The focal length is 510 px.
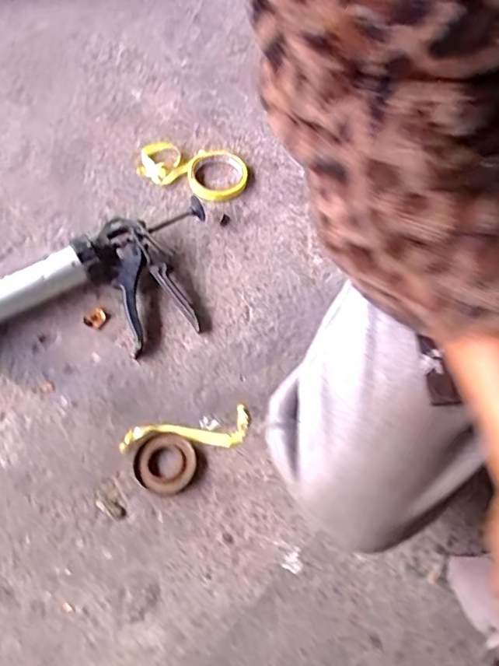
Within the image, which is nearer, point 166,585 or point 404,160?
point 404,160

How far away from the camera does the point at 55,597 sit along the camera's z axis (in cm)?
56.0

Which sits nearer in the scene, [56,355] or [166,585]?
[166,585]

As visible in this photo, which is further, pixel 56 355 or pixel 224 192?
pixel 224 192

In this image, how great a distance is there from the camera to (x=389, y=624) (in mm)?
564

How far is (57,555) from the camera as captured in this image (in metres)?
0.579

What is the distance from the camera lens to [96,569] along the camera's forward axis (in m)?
0.574

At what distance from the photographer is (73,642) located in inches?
21.21

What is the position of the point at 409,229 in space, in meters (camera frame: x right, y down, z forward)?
(0.100, -0.065, 0.319)

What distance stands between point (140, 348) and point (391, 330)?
0.378m

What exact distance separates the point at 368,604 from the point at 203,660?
18.8 cm

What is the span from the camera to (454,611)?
572 millimetres

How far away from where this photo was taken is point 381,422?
1.346ft

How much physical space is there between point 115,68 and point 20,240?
0.413m

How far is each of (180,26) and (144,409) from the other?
0.804m

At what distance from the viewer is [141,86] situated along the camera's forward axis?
3.094 ft

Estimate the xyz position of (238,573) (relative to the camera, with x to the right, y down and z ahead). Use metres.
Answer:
(-0.013, 0.274, 0.579)

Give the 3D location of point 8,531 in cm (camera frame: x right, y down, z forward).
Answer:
(-27.9, 23.0, 58.9)

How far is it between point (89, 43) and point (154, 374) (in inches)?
27.88

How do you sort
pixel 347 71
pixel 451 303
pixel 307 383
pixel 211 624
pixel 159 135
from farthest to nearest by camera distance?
pixel 159 135
pixel 211 624
pixel 307 383
pixel 451 303
pixel 347 71

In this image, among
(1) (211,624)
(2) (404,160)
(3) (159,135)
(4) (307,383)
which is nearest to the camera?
(2) (404,160)

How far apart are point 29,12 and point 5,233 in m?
0.553

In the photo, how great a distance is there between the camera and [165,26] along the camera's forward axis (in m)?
1.025
